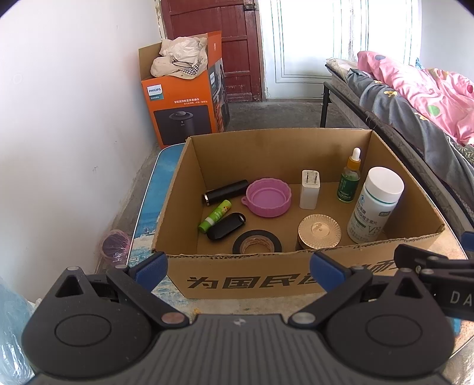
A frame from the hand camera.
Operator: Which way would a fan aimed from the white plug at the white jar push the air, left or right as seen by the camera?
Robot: Right.
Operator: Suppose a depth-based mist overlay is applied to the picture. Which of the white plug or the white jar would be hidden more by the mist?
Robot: The white plug.
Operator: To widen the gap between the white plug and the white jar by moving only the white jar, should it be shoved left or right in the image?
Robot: Right.
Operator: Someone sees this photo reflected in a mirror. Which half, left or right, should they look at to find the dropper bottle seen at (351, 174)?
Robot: Left.
